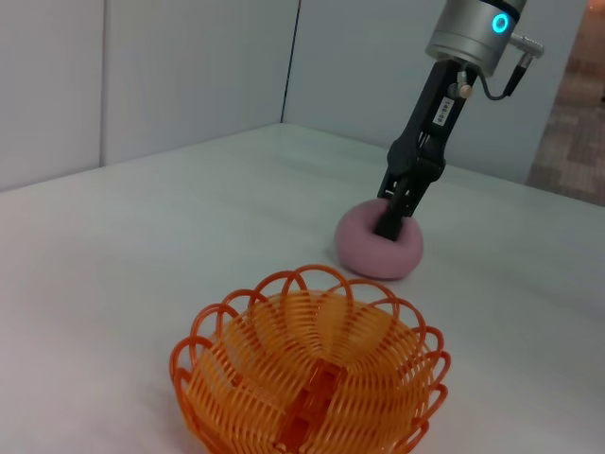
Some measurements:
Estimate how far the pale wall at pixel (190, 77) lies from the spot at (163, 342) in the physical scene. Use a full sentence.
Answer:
In the real scene, the spot at (163, 342) and the pale wall at pixel (190, 77) are separated by 0.41 m, point to point.
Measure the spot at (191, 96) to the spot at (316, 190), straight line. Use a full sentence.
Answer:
In the real scene, the spot at (191, 96) and the spot at (316, 190) are separated by 0.19 m, point to point.
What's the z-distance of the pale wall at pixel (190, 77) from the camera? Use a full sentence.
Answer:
The photo places the pale wall at pixel (190, 77) at a depth of 0.65 m.
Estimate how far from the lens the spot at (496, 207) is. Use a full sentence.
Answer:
By my estimate, the spot at (496, 207) is 0.65 m from the camera.
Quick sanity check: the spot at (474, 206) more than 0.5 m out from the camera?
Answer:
yes
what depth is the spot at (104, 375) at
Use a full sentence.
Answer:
The spot at (104, 375) lies at roughly 0.30 m from the camera.
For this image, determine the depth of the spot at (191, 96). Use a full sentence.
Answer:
The estimated depth of the spot at (191, 96) from the camera is 0.67 m.
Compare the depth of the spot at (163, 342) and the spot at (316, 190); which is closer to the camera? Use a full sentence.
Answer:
For the spot at (163, 342) versus the spot at (316, 190), closer to the camera is the spot at (163, 342).
